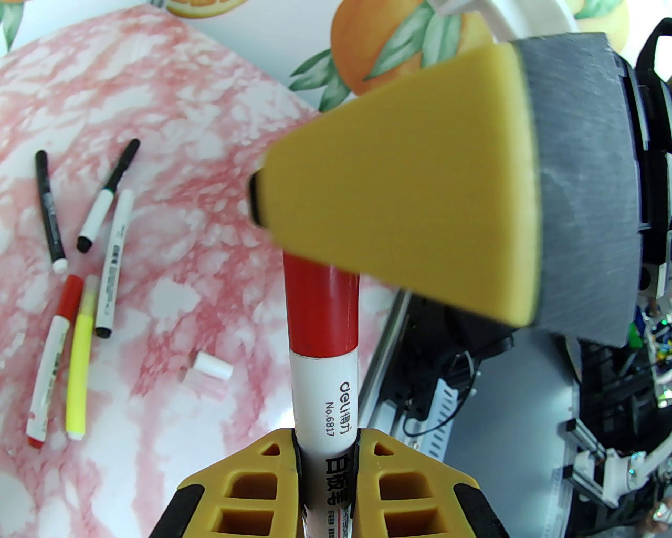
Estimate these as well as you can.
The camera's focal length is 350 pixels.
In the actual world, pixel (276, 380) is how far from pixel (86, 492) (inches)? 8.0in
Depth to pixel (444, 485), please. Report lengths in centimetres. 6.1cm
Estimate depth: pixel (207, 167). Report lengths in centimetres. 37.6cm
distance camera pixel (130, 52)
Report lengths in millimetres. 393mm
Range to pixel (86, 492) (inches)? 6.7in
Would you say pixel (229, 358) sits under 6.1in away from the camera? no
